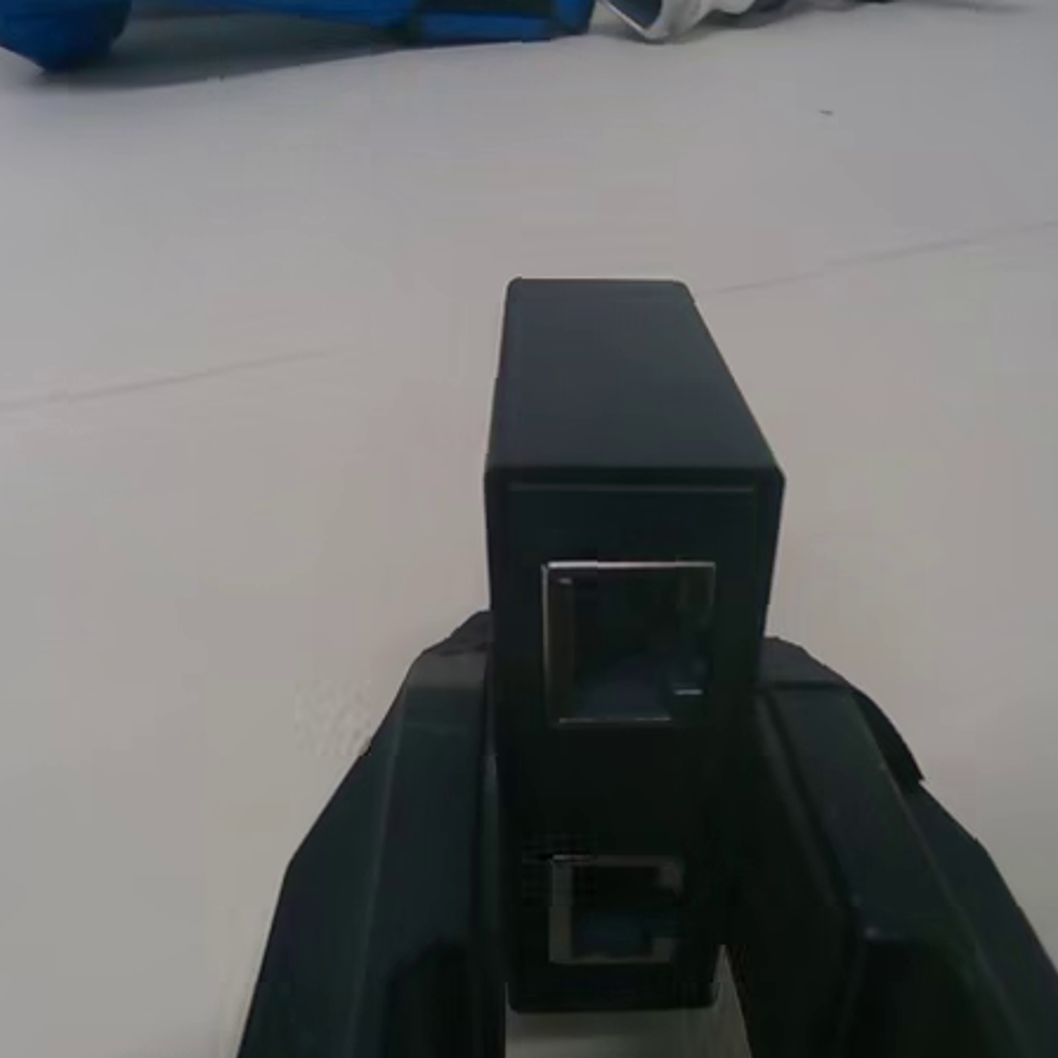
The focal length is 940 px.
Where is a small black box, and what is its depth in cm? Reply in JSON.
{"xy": [634, 485], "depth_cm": 6.6}
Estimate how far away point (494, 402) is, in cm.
7.8
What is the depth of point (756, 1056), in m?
0.074
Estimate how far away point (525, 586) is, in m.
0.069
